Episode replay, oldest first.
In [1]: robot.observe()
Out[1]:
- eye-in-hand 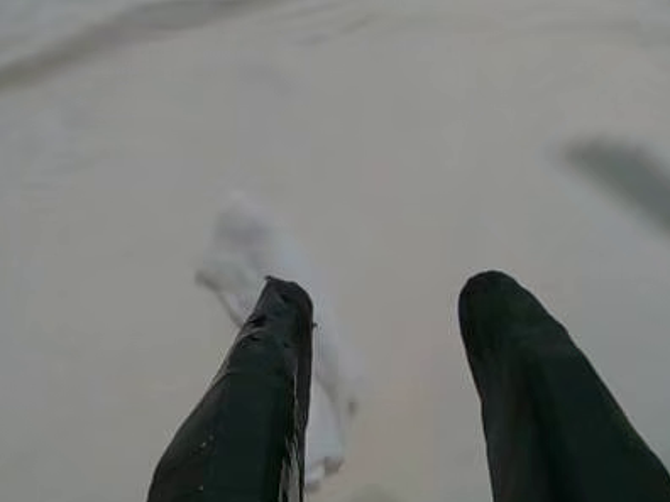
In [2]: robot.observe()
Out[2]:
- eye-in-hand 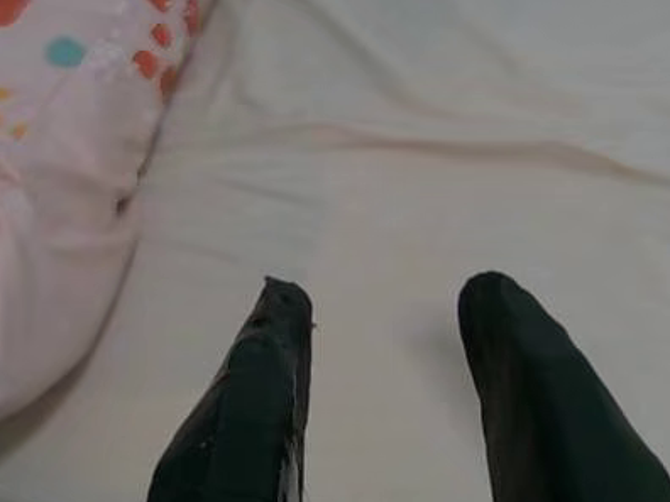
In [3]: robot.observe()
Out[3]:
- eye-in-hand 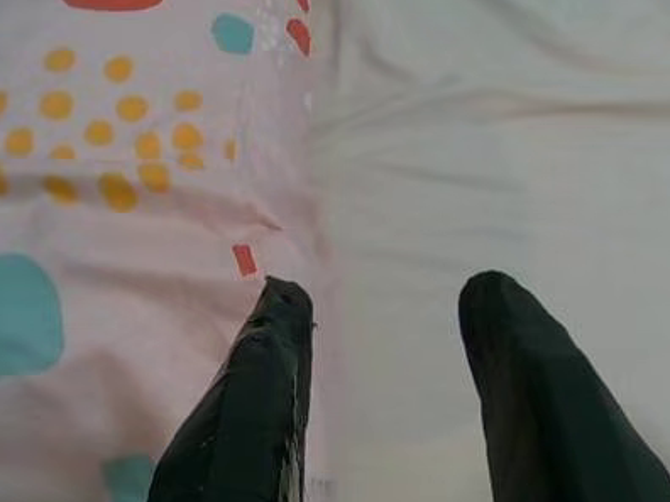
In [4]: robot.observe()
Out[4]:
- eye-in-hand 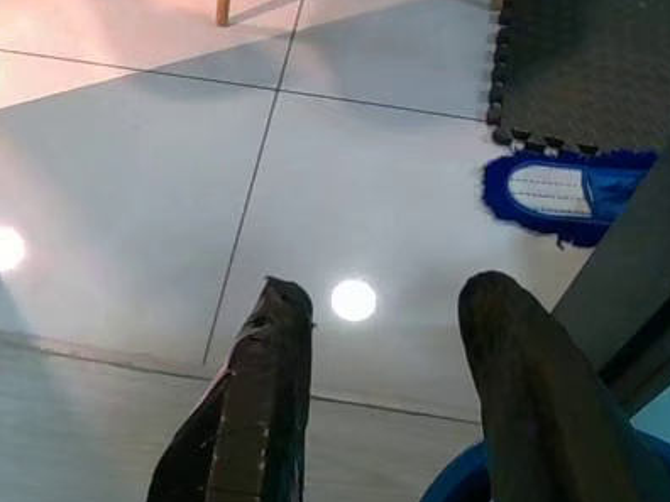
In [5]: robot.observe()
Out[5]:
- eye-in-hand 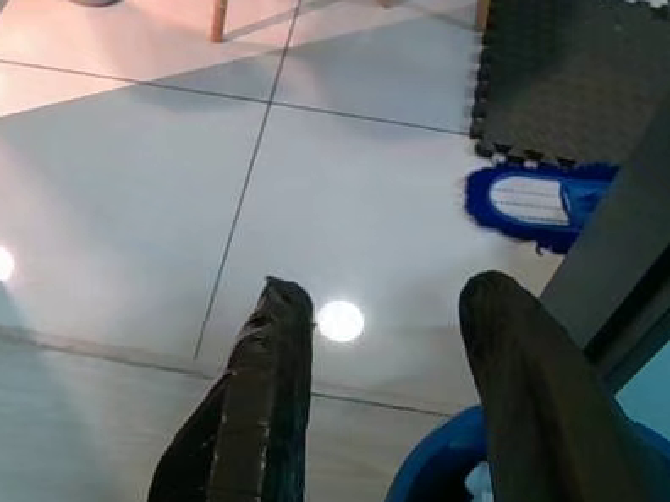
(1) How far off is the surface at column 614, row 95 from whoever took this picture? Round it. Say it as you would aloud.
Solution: one hundred twenty-seven centimetres
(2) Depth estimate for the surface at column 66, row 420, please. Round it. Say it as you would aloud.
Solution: eighty-three centimetres
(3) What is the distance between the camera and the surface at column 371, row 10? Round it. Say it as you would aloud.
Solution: one hundred thirty-nine centimetres
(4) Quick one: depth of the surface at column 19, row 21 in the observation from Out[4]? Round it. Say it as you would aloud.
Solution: one hundred twenty centimetres
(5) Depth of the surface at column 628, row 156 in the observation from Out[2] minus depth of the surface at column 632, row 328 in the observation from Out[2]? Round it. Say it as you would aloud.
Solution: ten centimetres
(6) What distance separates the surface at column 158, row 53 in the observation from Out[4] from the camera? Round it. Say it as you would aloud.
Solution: one hundred eighteen centimetres
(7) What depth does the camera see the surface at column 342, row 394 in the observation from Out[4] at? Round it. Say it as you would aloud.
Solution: eighty-five centimetres
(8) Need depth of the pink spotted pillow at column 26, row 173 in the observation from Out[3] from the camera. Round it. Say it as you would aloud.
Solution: twenty-nine centimetres
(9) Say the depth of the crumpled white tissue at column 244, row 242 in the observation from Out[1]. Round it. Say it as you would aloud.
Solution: thirty-one centimetres
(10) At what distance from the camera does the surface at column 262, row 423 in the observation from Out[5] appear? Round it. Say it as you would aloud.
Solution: seven centimetres
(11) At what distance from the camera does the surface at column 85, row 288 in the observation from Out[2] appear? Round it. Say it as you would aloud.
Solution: forty-three centimetres
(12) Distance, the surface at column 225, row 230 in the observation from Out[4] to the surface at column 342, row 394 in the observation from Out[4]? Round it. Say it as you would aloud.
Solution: twenty-nine centimetres
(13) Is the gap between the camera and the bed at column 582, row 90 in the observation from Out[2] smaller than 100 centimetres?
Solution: yes
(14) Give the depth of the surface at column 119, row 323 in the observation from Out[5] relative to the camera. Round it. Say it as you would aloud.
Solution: ninety-one centimetres
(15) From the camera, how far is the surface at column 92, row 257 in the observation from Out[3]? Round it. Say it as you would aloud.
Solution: twenty-eight centimetres
